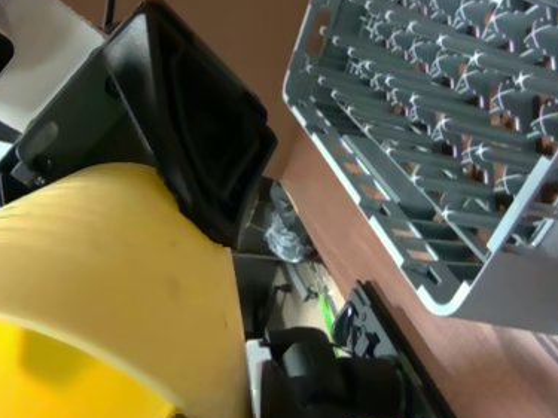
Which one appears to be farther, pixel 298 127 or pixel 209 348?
pixel 298 127

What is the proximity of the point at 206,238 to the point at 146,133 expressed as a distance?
0.035m

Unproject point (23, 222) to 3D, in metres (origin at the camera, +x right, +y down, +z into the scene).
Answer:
(-0.044, 0.002, 0.080)

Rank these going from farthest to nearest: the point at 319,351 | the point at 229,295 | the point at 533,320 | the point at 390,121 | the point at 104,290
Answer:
the point at 390,121, the point at 319,351, the point at 533,320, the point at 229,295, the point at 104,290

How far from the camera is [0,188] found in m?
0.175

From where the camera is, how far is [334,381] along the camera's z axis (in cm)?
44.6

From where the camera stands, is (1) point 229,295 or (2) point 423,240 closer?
(1) point 229,295

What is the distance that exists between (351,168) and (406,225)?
0.339 feet

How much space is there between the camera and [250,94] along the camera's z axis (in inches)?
6.43

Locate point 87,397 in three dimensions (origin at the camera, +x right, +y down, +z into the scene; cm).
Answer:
(-4.7, 4.6, 11.4)

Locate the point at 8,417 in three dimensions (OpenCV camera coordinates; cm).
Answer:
(-6.2, 4.7, 10.5)

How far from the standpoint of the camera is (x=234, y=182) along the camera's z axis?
0.436 ft

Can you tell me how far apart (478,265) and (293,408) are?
15.17 inches

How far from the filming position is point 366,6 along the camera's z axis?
1.989 ft

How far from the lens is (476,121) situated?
1.468 ft

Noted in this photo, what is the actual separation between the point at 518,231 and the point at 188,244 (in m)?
0.277

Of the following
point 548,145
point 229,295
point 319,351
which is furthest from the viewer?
point 319,351

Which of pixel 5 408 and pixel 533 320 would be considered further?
pixel 533 320

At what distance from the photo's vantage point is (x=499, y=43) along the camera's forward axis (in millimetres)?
461

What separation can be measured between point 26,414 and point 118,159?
9.6 centimetres

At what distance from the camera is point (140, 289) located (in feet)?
0.246

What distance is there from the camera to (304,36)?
0.650 m
